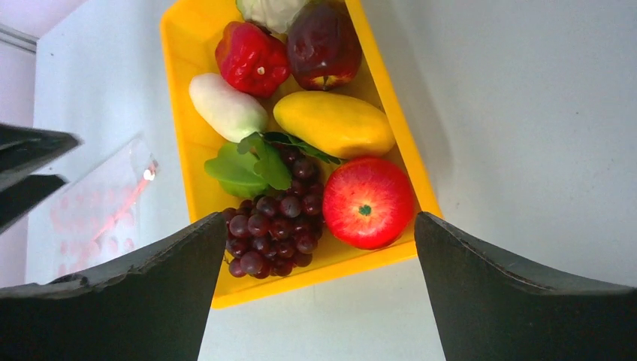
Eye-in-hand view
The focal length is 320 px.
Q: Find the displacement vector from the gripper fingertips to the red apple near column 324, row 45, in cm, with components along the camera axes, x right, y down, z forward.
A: (0.3, -13.8, 13.6)
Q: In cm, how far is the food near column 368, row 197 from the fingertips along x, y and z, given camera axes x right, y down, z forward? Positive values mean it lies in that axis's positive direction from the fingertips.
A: (3.5, -0.6, 8.9)
